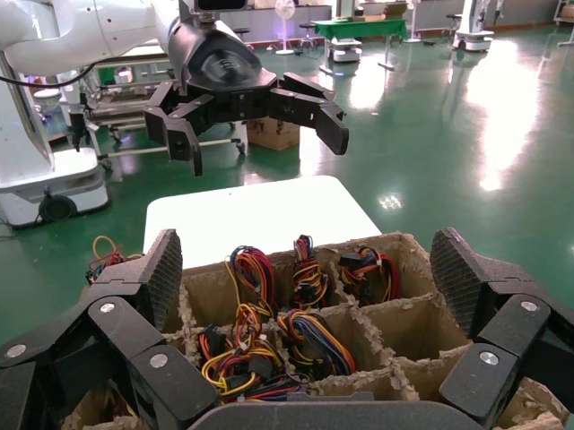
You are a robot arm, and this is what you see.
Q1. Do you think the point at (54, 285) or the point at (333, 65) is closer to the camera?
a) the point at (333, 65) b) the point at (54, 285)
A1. b

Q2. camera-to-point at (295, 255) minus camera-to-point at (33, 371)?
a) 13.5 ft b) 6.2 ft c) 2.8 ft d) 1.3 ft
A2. d

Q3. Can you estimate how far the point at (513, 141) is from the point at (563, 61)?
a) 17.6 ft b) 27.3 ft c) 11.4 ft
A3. c

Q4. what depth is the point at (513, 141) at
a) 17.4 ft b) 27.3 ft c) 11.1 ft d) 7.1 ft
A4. c

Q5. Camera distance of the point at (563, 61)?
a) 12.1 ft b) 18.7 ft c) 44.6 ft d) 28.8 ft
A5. b

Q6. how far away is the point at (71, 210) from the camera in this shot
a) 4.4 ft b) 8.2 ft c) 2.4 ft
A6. b

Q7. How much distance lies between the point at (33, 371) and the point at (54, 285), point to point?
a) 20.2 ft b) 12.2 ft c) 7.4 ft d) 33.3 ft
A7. c

